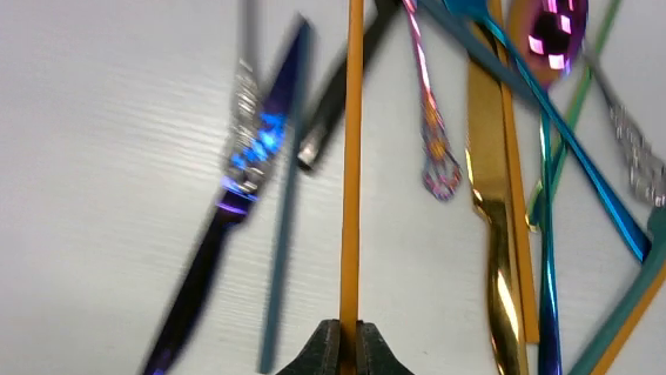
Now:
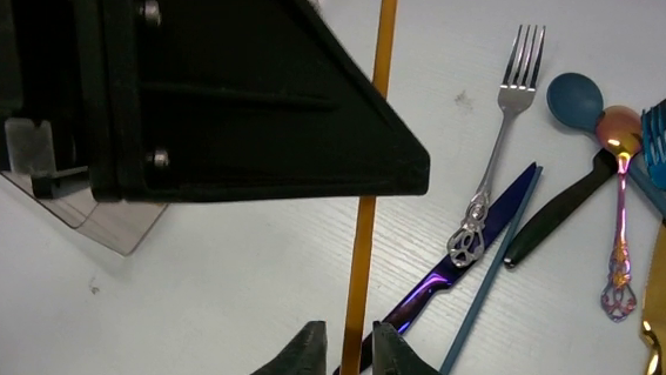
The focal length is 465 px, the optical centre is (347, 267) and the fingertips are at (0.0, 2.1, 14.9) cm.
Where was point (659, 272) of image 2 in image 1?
[478, 125]
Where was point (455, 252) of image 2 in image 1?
[234, 172]
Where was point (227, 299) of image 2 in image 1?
out of view
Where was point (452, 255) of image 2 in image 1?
[232, 178]
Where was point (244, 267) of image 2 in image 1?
out of view
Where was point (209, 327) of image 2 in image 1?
out of view
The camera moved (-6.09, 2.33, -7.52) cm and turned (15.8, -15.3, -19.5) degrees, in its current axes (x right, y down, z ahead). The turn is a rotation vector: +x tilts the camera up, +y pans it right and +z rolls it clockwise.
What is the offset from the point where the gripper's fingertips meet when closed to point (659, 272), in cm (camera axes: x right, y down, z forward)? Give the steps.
Same point in image 1: (478, 125)
Lens distortion: small
With the camera's turn undone = (478, 125) rotated by (-15.8, 15.3, 19.5) degrees = (641, 325)
Shift in y = 325 - 272 = 53 px
Pixels from centre = 325 - 267 = 58 px
Depth = (focal length * move down - pixels from centre * move ahead) / shift = (465 * 2.33 - 58 * (-7.52)) / 53 = (1083.45 - (-436.16)) / 53 = 1519.61 / 53 = 28.7 cm
Right of the camera ≈ 19.6 cm
Down from the camera ≈ 0.3 cm
Offset = (right, down, depth) - fingertips = (19.6, 0.3, 28.7) - (0.0, 2.1, 14.9) = (19.6, -1.8, 13.8) cm
Is that point where the fingertips would close? no
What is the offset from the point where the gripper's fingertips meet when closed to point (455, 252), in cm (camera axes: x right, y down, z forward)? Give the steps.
Same point in image 1: (234, 172)
Lens distortion: small
With the camera's turn undone = (234, 172) rotated by (-15.8, 15.3, 19.5) degrees = (375, 290)
Shift in x = 375 - 455 = -80 px
Pixels from centre = 375 - 347 = 28 px
Depth = (focal length * move right - pixels from centre * move ahead) / shift = (465 * (-6.09) - 28 * (-7.52)) / (-80) = (-2831.85 - (-210.56)) / (-80) = -2621.29 / (-80) = 32.8 cm
Right of the camera = (x - centre x) * depth / focal length = (455 - 347) * 32.8 / 465 = 7.6 cm
Down from the camera = (y - centre y) * depth / focal length = (252 - 267) * 32.8 / 465 = -1.1 cm
Offset = (right, down, depth) - fingertips = (7.6, -1.1, 32.8) - (0.0, 2.1, 14.9) = (7.6, -3.2, 17.9) cm
Is that point where the fingertips would close? no
